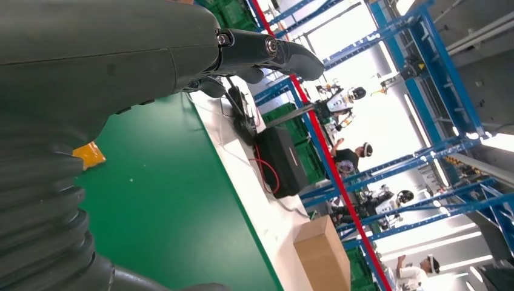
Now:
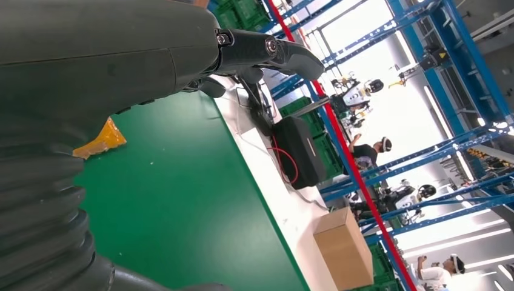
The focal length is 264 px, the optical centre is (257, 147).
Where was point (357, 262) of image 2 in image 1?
[335, 270]
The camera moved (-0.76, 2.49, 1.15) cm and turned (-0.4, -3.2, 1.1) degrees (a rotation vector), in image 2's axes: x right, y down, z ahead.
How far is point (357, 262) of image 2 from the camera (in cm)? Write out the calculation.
In image 1: (335, 270)
Lens distortion: small
Without the rotation = (335, 270) rotated by (0.4, 3.2, -1.1) degrees = (353, 268)
Parallax in y = 268 - 262 = 6 px, too small to triangulate
Estimated depth: about 79.8 cm
